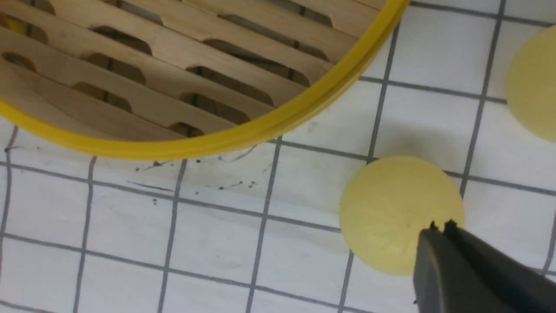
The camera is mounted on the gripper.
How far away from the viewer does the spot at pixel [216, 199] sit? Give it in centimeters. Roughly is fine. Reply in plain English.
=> Relative to the camera, the spot at pixel [216, 199] sits at a depth of 21 centimeters.
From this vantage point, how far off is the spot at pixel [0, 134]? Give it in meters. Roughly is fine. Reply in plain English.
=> The spot at pixel [0, 134] sits 0.22 meters from the camera.
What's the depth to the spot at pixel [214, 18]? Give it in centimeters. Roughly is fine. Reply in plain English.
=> The range from the camera to the spot at pixel [214, 18] is 18 centimeters.
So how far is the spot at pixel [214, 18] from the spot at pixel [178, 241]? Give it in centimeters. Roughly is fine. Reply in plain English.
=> The direct distance between the spot at pixel [214, 18] and the spot at pixel [178, 241] works out to 12 centimeters.
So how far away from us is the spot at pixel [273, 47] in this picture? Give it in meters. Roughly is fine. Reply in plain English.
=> Along the camera's viewing axis, the spot at pixel [273, 47] is 0.18 meters out.
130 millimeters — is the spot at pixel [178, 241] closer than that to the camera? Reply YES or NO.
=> NO.
